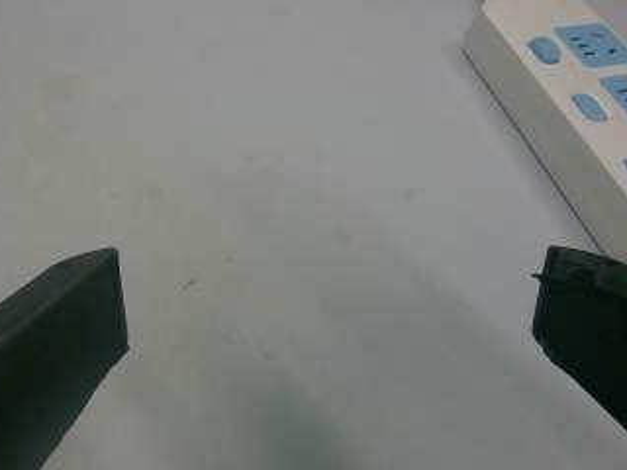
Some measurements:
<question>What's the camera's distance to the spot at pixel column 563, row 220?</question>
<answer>0.215 m</answer>
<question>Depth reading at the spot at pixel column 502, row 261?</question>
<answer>0.198 m</answer>
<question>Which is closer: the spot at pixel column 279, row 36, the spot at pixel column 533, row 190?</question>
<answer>the spot at pixel column 533, row 190</answer>
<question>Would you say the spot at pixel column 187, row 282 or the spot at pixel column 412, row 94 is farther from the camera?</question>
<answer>the spot at pixel column 412, row 94</answer>
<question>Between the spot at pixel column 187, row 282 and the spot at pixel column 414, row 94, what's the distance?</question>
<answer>0.168 m</answer>
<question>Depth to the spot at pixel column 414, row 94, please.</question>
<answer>0.250 m</answer>
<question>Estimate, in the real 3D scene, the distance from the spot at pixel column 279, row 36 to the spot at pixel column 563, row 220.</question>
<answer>0.192 m</answer>
